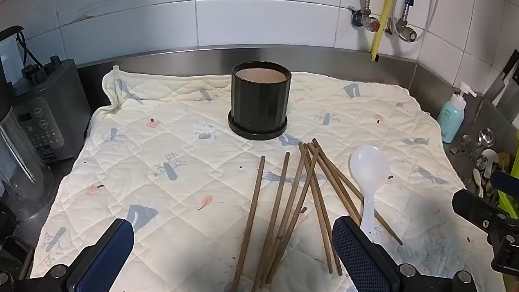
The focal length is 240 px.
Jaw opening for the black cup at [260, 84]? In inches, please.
3.8 in, roughly.
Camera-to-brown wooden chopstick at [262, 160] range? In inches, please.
Roughly 15.1 in from the viewpoint.
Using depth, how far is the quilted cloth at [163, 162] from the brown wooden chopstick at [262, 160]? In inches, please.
My estimate is 6.4 in.
